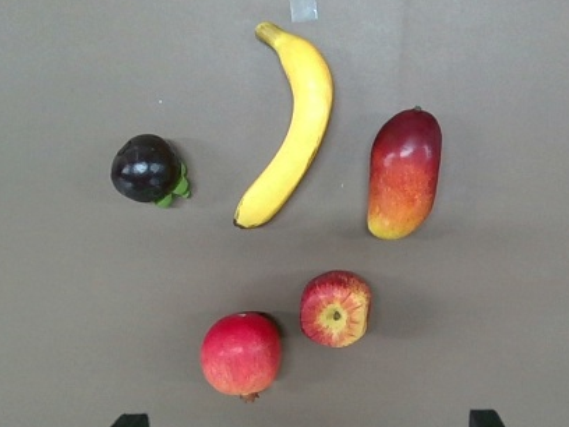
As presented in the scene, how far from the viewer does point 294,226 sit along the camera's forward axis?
0.542 meters

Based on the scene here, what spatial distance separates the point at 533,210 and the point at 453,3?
0.211 metres

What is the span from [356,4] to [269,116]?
0.131 metres

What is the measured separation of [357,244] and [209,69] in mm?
221

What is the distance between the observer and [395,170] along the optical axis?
46.4 cm

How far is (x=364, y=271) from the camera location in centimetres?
54.2

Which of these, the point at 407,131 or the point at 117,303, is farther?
the point at 117,303

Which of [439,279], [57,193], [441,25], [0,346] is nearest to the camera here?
[441,25]

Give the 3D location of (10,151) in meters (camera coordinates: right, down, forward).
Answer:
(-0.268, -0.061, 0.565)

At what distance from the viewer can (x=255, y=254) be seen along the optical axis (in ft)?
1.814

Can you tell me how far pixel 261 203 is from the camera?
506 mm

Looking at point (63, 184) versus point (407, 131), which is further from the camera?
point (63, 184)

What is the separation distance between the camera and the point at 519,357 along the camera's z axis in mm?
538

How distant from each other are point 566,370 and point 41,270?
55.7cm

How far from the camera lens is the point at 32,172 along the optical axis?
56.7 centimetres

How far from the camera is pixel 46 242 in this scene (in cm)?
57.9

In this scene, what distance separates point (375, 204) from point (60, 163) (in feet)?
1.031

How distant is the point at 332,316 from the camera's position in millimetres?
496

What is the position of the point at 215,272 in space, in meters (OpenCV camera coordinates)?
(-0.068, 0.061, 0.562)

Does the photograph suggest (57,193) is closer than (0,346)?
Yes

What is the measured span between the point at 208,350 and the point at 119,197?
0.177 metres

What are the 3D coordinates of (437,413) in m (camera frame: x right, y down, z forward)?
(0.164, 0.215, 0.561)

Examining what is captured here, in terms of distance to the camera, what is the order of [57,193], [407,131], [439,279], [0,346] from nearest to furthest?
1. [407,131]
2. [439,279]
3. [57,193]
4. [0,346]
